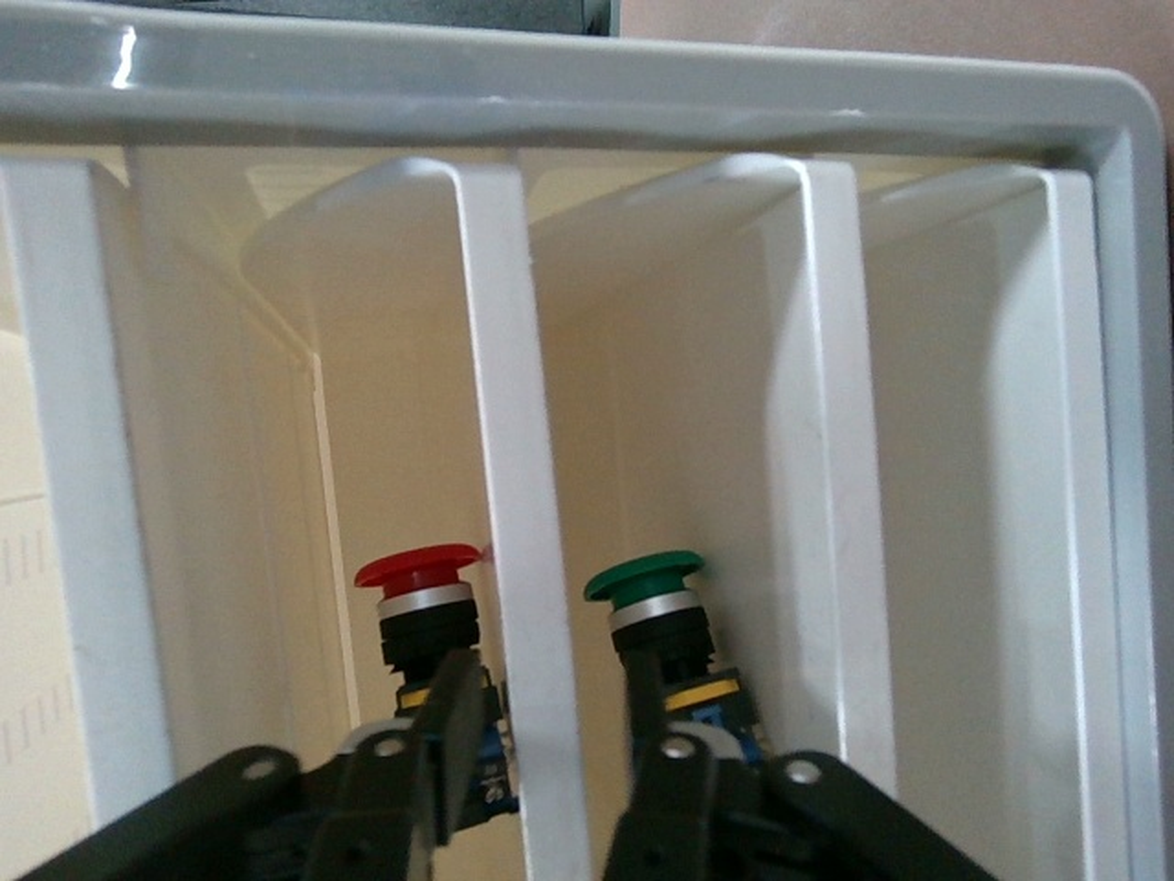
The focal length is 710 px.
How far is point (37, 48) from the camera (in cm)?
9.8
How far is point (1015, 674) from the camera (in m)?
0.186
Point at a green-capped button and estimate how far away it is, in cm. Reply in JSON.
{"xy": [641, 584], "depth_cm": 20.7}
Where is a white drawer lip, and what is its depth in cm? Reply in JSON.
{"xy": [523, 533], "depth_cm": 12.5}
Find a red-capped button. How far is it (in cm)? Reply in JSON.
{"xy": [417, 573], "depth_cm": 19.6}
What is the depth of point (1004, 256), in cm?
17.4
